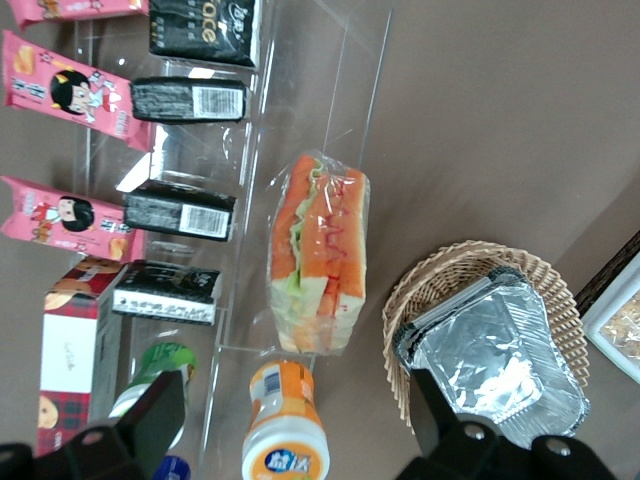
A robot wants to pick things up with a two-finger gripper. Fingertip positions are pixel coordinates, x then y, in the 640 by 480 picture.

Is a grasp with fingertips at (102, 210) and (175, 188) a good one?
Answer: No

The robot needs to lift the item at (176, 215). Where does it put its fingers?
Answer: [[184, 239], [193, 172]]

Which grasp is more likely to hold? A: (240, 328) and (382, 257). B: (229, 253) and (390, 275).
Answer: B

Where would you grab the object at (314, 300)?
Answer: [[232, 275], [383, 309]]

